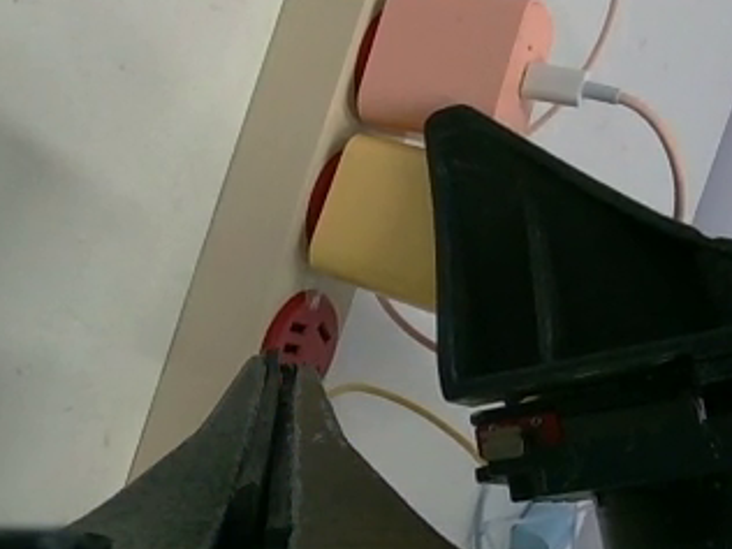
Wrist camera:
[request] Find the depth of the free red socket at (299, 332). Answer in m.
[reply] About 0.267 metres.
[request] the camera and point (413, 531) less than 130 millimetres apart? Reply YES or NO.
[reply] YES.
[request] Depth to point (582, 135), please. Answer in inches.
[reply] About 20.5 inches.
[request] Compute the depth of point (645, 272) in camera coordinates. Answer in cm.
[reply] About 19.5 centimetres.
